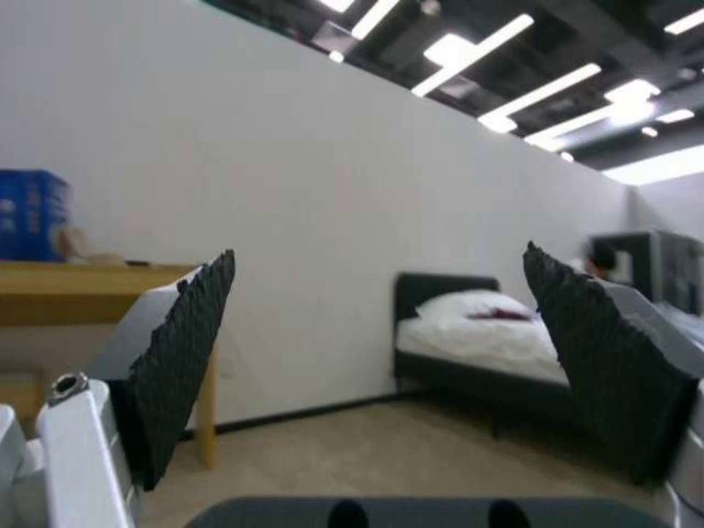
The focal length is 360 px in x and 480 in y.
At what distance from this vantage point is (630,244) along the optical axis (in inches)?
179.01

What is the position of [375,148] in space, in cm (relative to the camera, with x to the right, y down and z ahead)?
(18.4, -74.0, 308.1)

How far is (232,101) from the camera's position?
7.936 ft

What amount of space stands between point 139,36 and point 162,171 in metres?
0.621

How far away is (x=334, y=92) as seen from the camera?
2.890m

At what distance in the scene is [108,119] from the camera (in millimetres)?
2020

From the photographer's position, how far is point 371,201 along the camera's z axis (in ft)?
9.940

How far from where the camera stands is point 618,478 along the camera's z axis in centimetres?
170.9

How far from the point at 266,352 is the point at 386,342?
103.6 centimetres

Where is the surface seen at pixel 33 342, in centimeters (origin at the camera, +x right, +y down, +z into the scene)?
(-164.6, 30.8, 181.3)

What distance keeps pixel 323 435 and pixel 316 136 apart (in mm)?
1650

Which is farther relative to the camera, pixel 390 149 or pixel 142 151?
pixel 390 149

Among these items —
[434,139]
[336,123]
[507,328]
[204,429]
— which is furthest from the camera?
[434,139]

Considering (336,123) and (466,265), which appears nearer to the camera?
(336,123)

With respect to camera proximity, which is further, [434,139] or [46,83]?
[434,139]

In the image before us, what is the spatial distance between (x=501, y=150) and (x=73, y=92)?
3.878 metres

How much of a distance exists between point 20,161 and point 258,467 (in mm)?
1683

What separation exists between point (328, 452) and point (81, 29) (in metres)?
2.260

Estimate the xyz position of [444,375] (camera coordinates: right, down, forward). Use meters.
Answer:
(0.662, 0.623, 2.611)

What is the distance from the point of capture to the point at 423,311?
305.7cm

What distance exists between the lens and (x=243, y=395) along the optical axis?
7.659 ft

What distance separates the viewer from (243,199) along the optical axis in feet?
7.942

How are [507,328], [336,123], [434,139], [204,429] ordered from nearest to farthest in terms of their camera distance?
1. [204,429]
2. [507,328]
3. [336,123]
4. [434,139]
